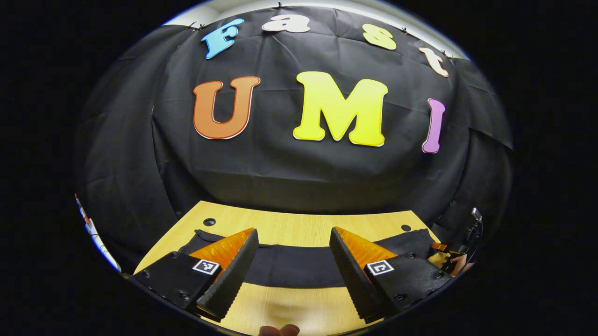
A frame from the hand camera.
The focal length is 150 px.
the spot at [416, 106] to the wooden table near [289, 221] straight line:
0.858 m
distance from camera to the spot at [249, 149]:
0.567 m
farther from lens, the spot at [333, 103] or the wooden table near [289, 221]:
the wooden table near [289, 221]
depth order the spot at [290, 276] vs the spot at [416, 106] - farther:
the spot at [416, 106]
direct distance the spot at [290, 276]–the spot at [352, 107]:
0.682 m
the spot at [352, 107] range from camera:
0.512 m
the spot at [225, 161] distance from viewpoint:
0.583 m
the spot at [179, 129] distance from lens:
0.534 m
